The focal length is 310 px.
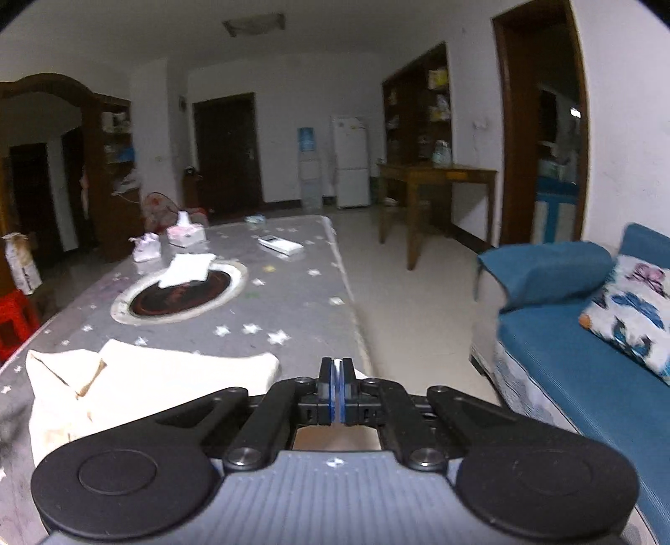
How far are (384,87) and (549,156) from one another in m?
2.952

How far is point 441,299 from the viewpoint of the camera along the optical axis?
1.945 metres

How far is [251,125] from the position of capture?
4.399 m

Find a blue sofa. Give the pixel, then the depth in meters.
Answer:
(586,377), 0.661 meters

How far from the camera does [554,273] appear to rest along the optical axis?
94.9 centimetres

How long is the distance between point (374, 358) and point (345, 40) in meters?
4.694

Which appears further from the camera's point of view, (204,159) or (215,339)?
(204,159)

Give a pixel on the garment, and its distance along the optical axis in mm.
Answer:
(176, 373), 345 mm

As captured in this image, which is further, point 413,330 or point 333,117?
point 333,117

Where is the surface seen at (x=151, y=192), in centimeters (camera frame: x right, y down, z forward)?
(-260.4, -138.5, 372.0)

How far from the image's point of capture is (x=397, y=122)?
4.140 m

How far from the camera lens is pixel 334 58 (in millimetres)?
4033

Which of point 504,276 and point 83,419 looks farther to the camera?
point 504,276

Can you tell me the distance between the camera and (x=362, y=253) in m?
2.808

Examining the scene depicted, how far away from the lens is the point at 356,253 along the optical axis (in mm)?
2819

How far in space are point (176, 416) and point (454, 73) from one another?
3282 millimetres

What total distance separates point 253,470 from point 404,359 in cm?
145.3

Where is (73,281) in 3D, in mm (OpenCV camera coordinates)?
(-3197, -110, 2813)

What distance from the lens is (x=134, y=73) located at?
292.7 cm
